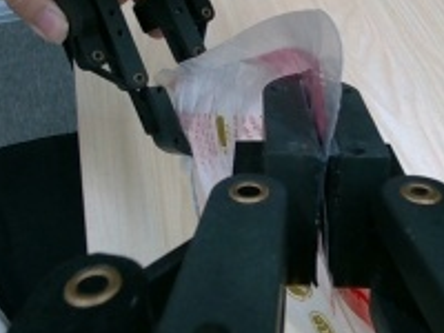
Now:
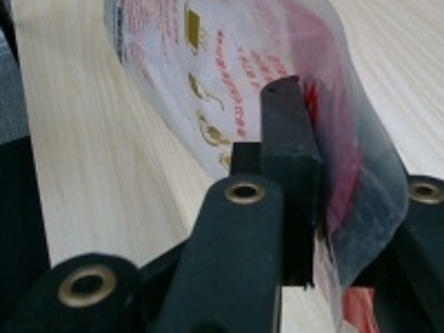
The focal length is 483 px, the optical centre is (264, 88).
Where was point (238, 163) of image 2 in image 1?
on the gripper
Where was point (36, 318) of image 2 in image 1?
on the gripper
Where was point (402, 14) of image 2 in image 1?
out of view
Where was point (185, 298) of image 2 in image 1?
on the gripper
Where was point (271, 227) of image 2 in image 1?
on the gripper
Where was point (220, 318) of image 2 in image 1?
on the gripper
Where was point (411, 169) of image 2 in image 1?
out of view
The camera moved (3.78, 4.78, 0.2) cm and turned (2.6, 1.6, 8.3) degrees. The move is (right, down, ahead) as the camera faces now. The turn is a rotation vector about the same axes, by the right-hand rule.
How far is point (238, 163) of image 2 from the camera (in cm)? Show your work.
In image 1: it moves with the camera, so can't triangulate
Depth by eye: about 9.0 cm
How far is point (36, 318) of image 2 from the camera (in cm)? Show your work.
In image 1: it moves with the camera, so can't triangulate
Depth by eye: about 5.2 cm
